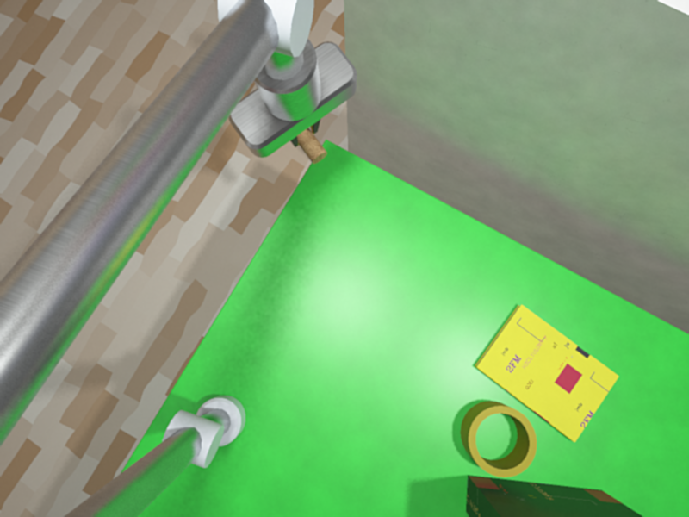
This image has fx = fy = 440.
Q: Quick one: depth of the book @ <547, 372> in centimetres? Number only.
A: 67.1
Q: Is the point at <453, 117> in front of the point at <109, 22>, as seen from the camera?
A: Yes
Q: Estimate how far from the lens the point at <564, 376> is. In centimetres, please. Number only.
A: 67.0
